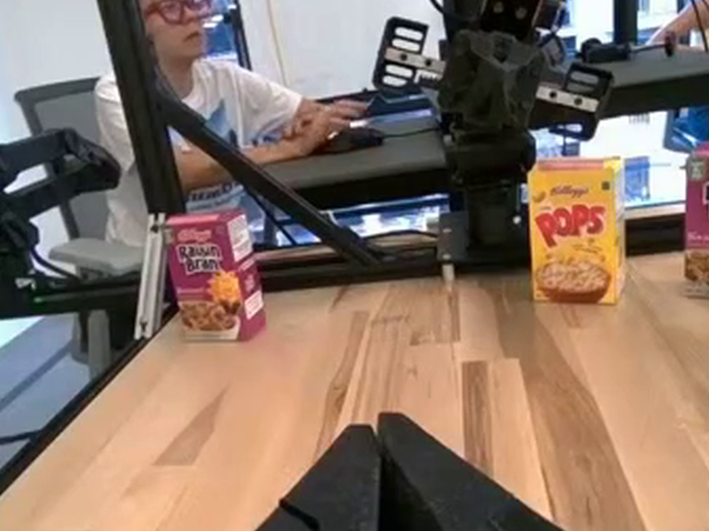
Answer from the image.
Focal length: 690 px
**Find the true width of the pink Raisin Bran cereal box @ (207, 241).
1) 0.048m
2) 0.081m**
2

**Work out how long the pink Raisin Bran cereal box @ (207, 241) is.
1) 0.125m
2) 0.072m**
1

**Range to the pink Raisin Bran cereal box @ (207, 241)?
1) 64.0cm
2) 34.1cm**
1

